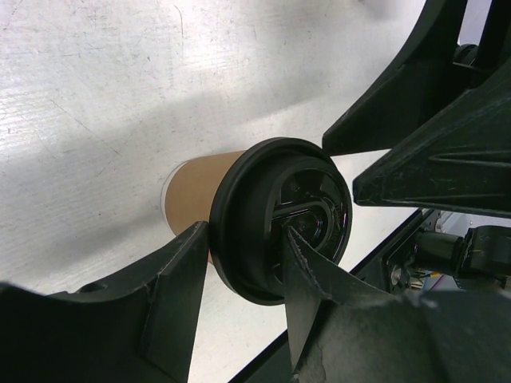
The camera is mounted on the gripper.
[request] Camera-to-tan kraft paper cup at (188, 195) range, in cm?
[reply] Roughly 18.3 cm
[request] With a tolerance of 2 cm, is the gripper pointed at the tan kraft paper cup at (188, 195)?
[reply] No
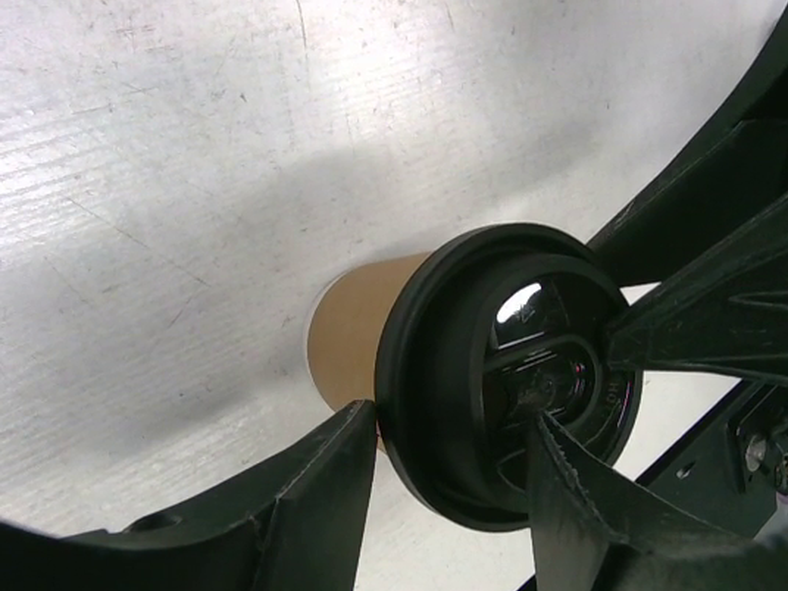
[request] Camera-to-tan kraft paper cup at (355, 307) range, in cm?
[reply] Roughly 19.5 cm
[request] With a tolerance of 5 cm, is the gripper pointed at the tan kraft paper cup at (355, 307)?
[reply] Yes
